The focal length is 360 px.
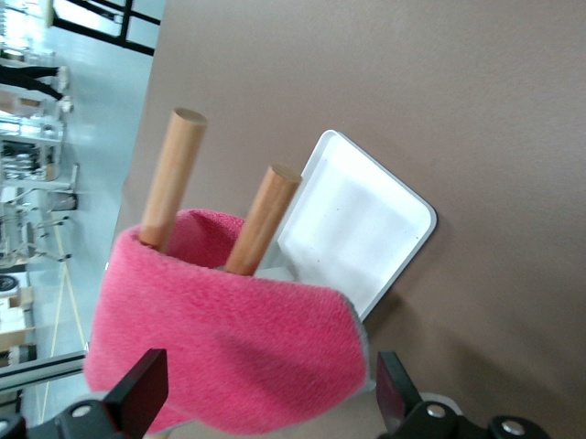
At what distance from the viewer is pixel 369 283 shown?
226 mm

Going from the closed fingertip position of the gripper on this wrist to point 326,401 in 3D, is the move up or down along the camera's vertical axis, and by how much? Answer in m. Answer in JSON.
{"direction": "down", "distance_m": 0.023}

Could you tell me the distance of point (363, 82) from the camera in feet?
0.748

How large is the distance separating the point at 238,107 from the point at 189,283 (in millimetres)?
222

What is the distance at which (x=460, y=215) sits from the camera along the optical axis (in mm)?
185

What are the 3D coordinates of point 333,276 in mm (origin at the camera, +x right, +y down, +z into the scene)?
(27, 37, 249)

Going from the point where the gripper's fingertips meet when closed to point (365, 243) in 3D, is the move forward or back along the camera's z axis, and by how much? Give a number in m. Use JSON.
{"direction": "forward", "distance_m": 0.064}

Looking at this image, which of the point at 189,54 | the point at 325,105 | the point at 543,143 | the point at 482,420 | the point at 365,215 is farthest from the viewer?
the point at 189,54

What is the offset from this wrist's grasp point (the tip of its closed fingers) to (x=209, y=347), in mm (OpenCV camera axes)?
(-31, -3, 3)

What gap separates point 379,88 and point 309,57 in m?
0.073

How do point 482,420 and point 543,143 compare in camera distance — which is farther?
point 482,420

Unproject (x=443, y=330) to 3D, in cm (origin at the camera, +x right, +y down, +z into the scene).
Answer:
(8.1, 5.9, 19.3)

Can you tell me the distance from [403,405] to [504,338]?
8.7 centimetres

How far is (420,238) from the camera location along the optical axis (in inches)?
7.84

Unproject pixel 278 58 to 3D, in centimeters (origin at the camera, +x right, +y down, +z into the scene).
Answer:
(-1.4, -13.6, 29.1)

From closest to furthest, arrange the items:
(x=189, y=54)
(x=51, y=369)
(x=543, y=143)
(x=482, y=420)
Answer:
(x=543, y=143)
(x=482, y=420)
(x=189, y=54)
(x=51, y=369)

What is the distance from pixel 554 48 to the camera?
6.04 inches

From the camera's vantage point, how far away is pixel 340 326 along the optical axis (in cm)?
16.2

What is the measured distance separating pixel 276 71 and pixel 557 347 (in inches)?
10.30

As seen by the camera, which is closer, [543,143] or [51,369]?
[543,143]

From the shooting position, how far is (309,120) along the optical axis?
0.266m

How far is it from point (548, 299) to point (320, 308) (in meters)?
0.101

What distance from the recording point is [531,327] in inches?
6.37

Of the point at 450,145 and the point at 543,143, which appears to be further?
the point at 450,145

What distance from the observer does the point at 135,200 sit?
0.559m

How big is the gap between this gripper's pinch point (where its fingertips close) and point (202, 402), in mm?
50
